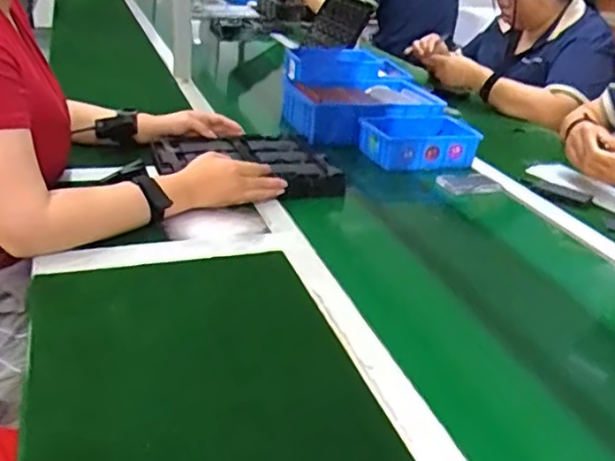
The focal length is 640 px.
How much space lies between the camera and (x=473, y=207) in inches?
53.83

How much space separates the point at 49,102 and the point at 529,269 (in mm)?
1016

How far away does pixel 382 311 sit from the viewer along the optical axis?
1118 millimetres

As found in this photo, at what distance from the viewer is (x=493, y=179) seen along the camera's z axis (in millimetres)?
1113

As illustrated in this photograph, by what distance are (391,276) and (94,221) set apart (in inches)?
21.18

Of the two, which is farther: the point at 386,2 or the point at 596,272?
the point at 386,2

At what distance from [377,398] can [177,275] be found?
306 mm

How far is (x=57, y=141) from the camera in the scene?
0.903 meters

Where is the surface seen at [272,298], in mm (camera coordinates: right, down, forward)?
(-39, 76, 710)

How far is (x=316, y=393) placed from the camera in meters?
0.582

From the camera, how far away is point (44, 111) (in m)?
0.825

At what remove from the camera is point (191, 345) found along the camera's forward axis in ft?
2.058

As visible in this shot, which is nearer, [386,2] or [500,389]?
[500,389]

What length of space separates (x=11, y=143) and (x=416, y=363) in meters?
0.750

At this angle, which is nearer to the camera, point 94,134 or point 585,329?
point 94,134

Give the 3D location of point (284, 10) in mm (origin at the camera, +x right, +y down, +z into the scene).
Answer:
(-93, -868, 2511)

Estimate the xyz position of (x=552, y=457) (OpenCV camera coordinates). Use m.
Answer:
(0.431, 0.400, 1.128)

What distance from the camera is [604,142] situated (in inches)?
43.62

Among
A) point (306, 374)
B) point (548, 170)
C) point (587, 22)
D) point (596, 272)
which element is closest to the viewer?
point (306, 374)

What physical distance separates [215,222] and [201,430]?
39.1 centimetres

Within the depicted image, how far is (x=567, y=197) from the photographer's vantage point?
1111mm

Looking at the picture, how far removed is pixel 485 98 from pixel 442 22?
1.069 meters

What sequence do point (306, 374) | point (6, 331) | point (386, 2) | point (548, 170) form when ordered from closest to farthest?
point (306, 374) → point (6, 331) → point (548, 170) → point (386, 2)
